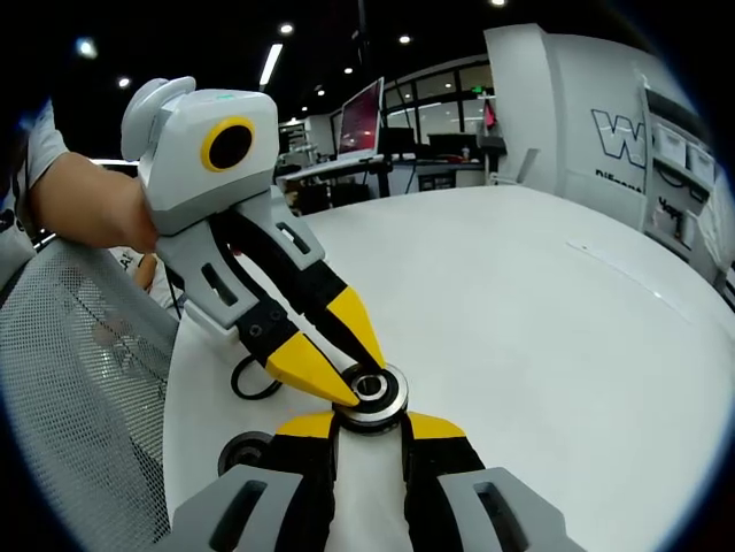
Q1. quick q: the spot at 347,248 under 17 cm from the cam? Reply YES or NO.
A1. NO

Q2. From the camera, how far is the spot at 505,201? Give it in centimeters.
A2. 56.6

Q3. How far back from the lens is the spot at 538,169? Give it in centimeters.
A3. 147.1

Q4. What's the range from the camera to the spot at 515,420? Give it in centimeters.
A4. 11.0

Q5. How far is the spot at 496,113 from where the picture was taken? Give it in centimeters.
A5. 156.5

